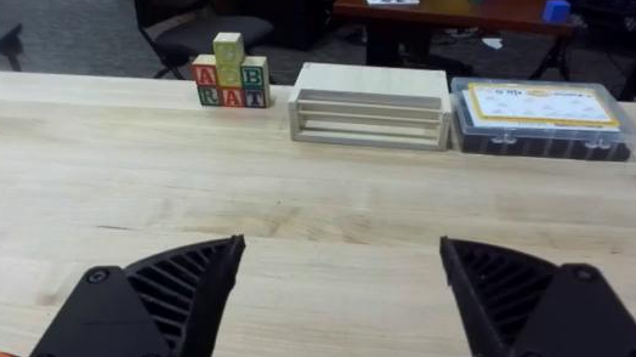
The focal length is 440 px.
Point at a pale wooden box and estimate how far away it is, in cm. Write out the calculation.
Location: (361, 106)
Opposite edges: (289, 101), (450, 111)
Span in the image = sqrt((450 - 289)**2 + (111 - 101)**2) = 161 px
Actual span ~ 18.0 cm
Distance from the camera = focal length * actual span / span in the image = 440 * 18.0 / 161 = 49.2 cm
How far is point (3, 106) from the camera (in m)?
0.593
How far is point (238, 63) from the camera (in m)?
0.557
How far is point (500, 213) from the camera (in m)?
0.437
